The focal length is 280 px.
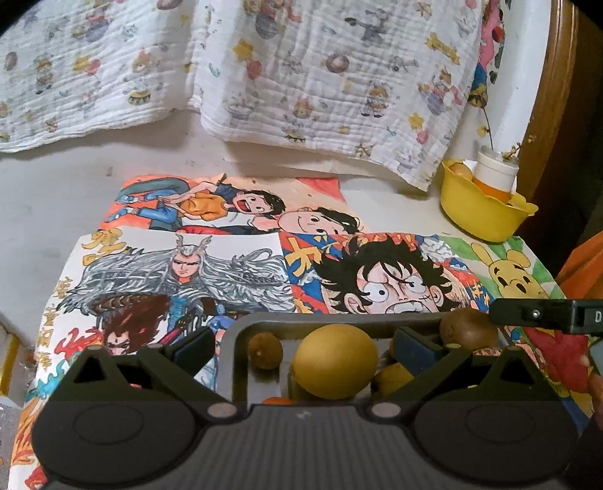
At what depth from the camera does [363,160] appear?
17.76 inches

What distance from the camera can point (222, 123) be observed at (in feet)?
1.029

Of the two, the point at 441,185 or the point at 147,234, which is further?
the point at 441,185

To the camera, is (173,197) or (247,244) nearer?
(247,244)

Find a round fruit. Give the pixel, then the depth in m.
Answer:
[334, 362], 0.176 m

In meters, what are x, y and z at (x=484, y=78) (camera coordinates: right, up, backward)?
(0.369, 0.376, -0.391)

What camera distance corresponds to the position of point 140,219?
31.6cm

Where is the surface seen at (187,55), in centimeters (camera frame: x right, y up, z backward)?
(-16.2, 28.6, -28.4)

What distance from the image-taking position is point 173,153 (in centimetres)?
38.9

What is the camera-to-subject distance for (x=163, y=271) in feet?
0.849

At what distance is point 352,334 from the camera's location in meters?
0.188

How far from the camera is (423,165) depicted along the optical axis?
0.449m

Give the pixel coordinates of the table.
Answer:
[57,196]

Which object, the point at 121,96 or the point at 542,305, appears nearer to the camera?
the point at 542,305

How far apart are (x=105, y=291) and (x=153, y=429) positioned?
23.1 cm

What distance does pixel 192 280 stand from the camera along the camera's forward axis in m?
0.263

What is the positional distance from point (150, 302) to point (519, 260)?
0.590 m

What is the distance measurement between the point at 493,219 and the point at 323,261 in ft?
1.043

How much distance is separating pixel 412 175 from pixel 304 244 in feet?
0.845
